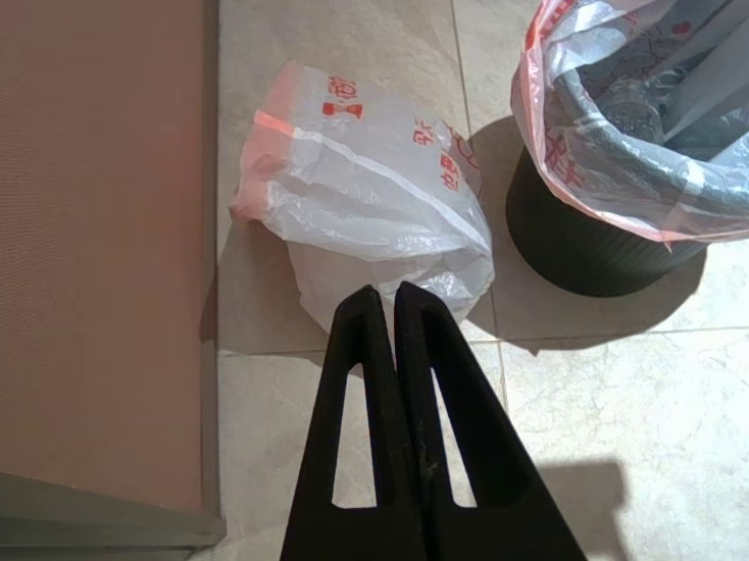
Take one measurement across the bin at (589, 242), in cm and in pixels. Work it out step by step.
True size ~ 17.4 cm
Opposite edges: (507, 199), (657, 279)
Size in the image = sqrt((657 - 507)**2 + (279 - 199)**2) = 170 px
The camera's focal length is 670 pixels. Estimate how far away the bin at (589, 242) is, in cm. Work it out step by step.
Depth = focal length * true size / size in the image = 670 * 17.4 / 170 = 68.6 cm
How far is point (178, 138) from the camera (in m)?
0.624
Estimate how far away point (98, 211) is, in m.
0.400
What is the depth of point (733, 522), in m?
0.653
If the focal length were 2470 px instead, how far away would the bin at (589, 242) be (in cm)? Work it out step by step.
Depth = focal length * true size / size in the image = 2470 * 17.4 / 170 = 252.8 cm
